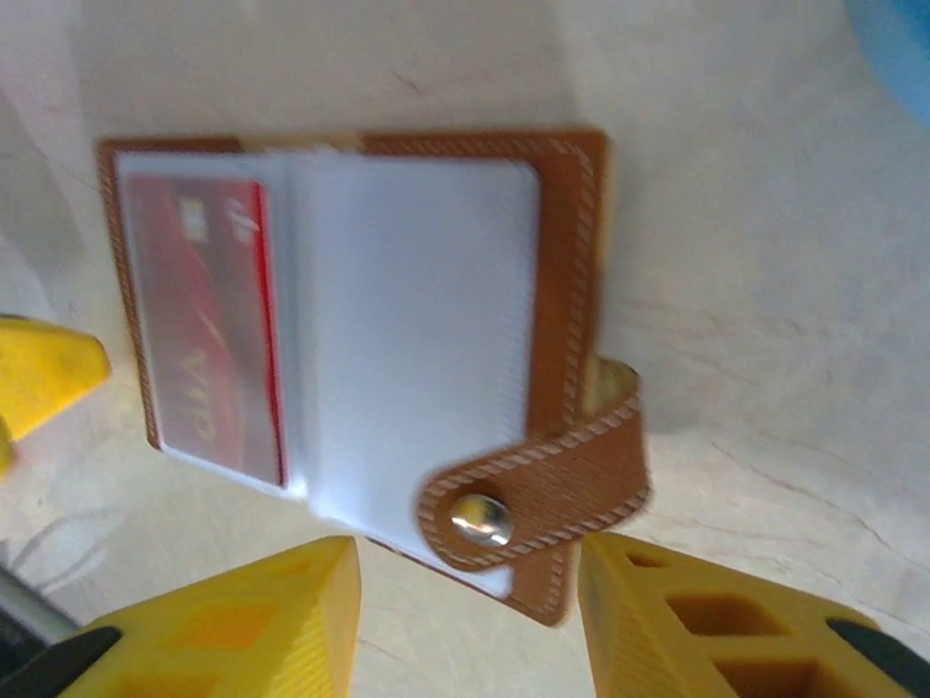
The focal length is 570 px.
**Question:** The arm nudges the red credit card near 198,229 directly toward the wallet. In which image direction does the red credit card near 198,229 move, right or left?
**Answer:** Right

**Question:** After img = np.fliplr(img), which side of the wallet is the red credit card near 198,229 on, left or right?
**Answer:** Right

